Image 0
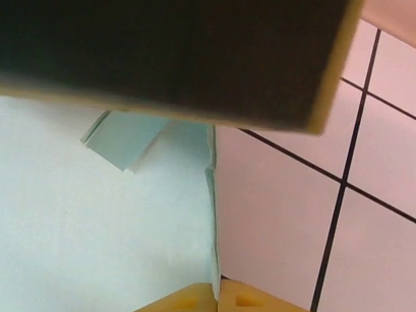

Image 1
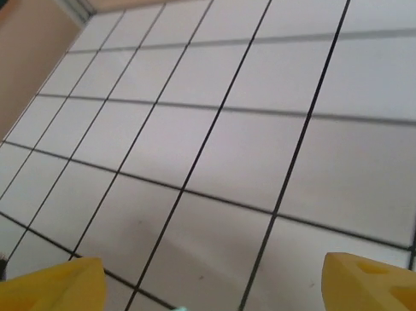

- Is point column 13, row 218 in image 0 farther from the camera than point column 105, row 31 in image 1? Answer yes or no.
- no
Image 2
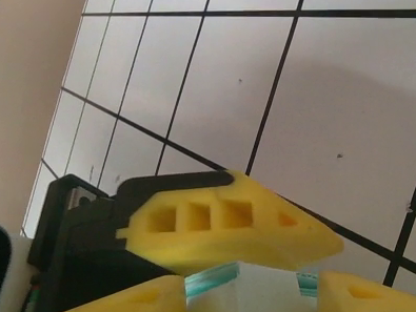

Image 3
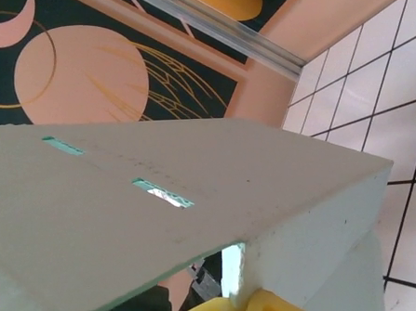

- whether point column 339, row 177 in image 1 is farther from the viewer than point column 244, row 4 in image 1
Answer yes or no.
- no
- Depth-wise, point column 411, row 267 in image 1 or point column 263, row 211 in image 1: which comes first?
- point column 411, row 267 in image 1
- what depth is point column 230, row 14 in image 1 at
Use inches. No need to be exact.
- 18in
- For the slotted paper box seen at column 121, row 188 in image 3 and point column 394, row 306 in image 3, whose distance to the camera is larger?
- point column 394, row 306 in image 3
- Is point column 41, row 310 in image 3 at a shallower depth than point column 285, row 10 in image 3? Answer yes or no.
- yes
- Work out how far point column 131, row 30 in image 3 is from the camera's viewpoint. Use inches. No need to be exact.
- 31in
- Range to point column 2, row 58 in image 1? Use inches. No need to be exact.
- 24in
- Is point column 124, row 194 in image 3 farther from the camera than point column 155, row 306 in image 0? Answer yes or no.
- yes
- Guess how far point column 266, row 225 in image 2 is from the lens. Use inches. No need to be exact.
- 5in
